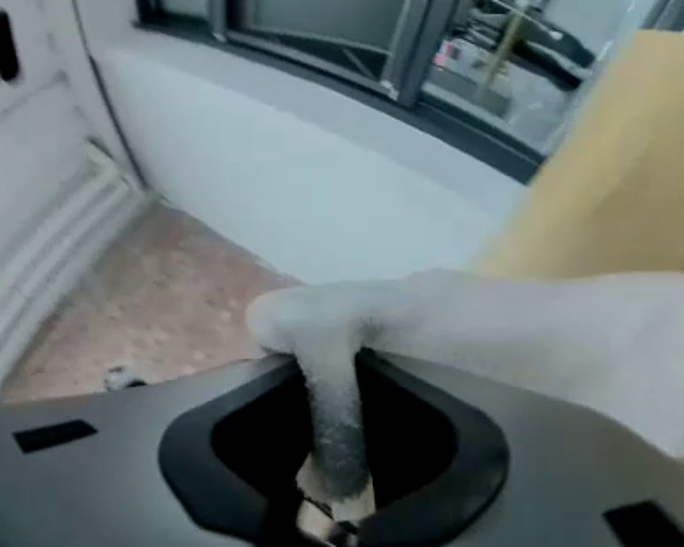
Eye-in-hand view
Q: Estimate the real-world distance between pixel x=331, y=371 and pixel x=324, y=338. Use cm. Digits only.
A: 1.3
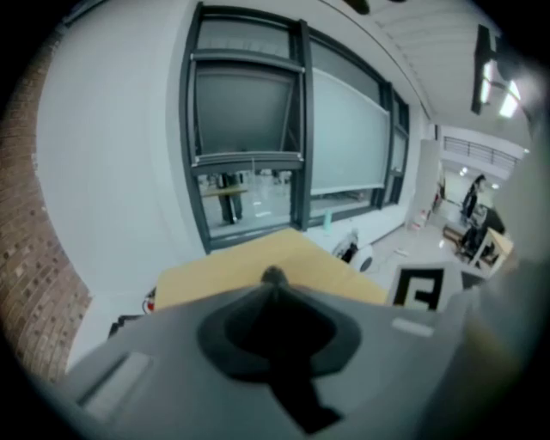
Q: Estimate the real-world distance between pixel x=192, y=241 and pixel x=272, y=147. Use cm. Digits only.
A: 103.0
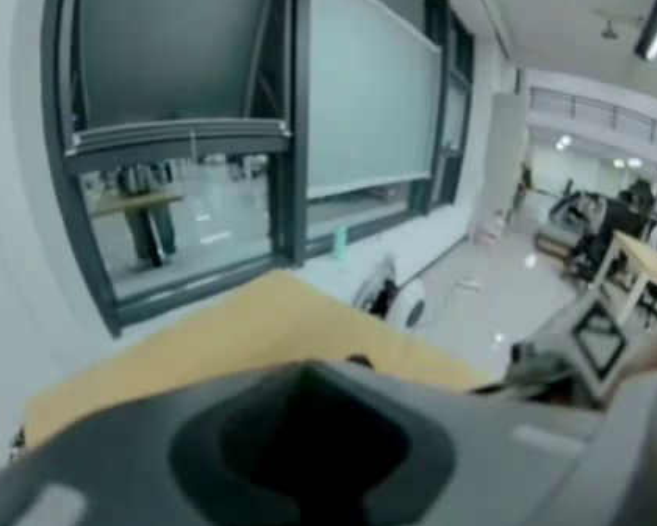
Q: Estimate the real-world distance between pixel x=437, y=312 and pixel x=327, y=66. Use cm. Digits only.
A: 167.2
